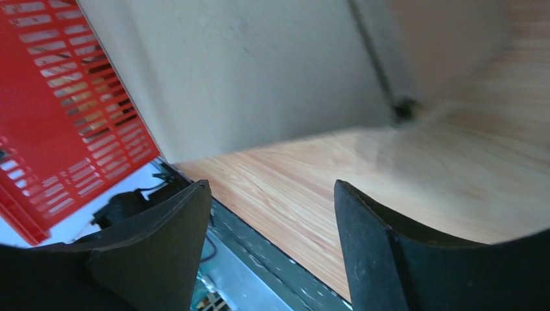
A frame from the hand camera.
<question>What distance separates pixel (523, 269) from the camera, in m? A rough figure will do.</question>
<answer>0.04</answer>
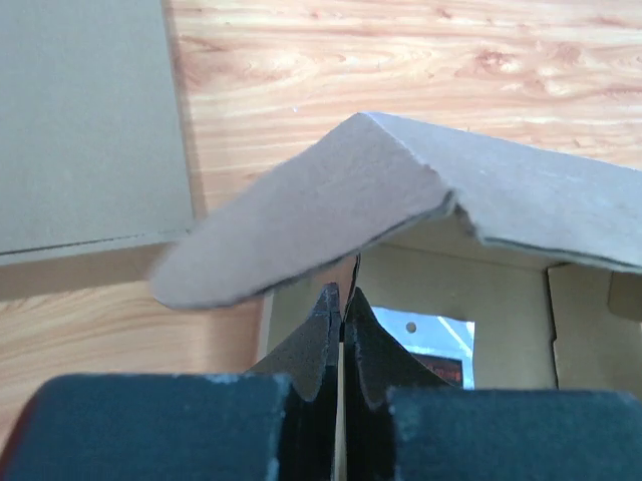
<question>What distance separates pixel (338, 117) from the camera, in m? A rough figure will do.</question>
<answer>0.37</answer>
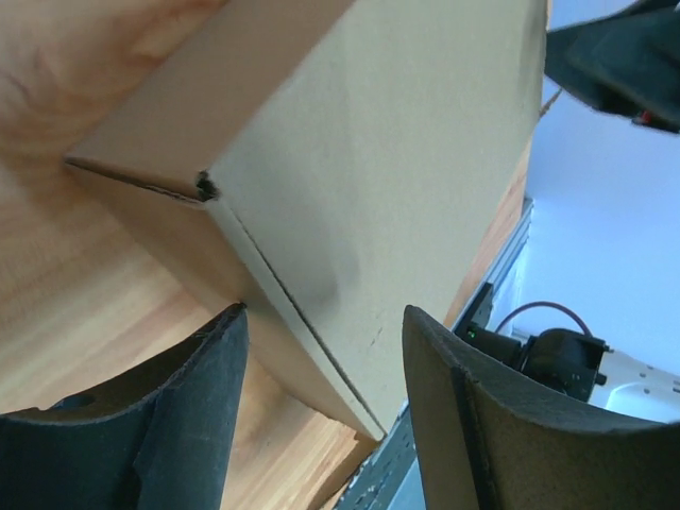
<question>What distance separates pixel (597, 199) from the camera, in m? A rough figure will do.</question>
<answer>0.69</answer>
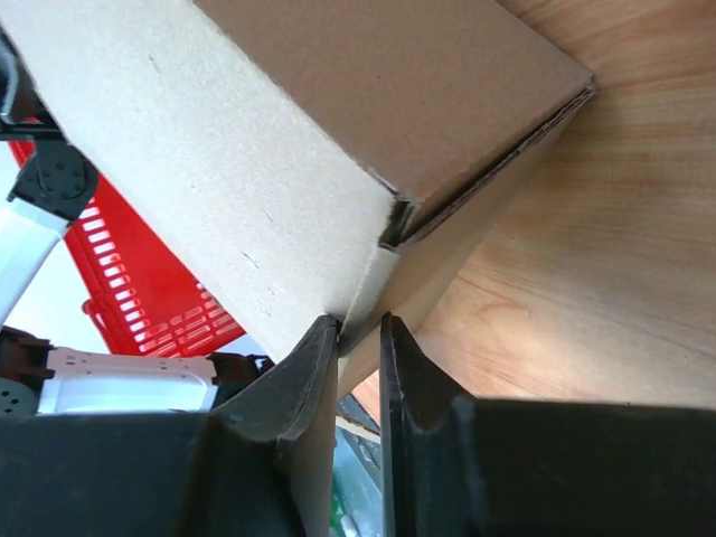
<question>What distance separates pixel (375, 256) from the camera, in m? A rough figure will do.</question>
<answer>0.10</answer>
